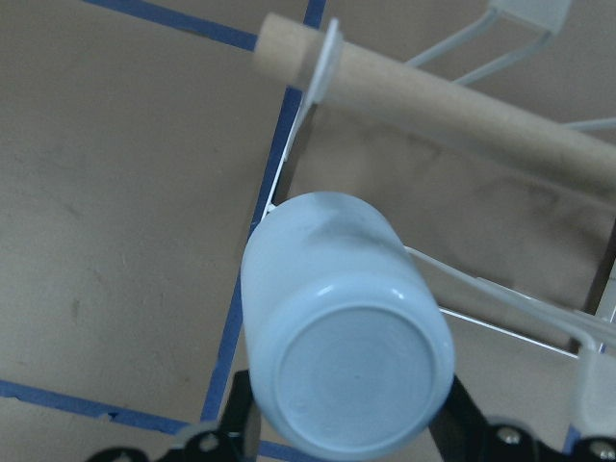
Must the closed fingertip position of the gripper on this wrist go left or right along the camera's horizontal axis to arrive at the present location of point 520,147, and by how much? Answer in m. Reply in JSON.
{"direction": "right", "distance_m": 0.039}

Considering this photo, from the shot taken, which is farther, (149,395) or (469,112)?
(149,395)

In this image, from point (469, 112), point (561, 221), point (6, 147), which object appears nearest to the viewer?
point (469, 112)

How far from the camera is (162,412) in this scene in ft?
0.899

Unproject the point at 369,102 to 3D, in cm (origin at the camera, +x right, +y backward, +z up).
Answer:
(1.4, -10.8, 3.1)

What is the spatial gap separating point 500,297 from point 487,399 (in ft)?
0.220

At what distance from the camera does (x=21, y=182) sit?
0.259 metres

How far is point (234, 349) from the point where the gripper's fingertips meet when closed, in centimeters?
12.9

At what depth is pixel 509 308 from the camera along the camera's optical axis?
11.25 inches

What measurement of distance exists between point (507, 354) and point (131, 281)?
0.787 feet

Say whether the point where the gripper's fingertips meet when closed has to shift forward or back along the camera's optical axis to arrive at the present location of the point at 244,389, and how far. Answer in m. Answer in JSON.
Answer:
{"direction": "back", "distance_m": 0.021}

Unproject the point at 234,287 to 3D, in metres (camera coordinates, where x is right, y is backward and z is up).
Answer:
(-0.046, -0.272, -0.034)

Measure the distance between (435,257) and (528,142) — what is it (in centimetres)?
17.9

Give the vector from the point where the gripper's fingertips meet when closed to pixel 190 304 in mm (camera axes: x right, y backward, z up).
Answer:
(-84, -111, 13)

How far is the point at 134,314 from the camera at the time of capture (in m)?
0.269

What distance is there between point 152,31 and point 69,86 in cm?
5.7

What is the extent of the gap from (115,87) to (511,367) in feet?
0.981

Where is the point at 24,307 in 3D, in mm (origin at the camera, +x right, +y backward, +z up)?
(-169, -264, -45)

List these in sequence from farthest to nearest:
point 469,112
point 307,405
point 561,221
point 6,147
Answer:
point 561,221 > point 6,147 > point 307,405 > point 469,112

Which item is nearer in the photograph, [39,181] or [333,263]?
[333,263]

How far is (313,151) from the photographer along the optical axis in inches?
10.63

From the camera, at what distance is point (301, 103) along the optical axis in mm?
266

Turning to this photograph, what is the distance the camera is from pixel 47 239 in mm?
262

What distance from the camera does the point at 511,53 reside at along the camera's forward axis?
275 millimetres

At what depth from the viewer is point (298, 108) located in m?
0.267

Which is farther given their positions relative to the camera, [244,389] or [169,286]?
[169,286]

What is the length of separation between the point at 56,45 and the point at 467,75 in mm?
243
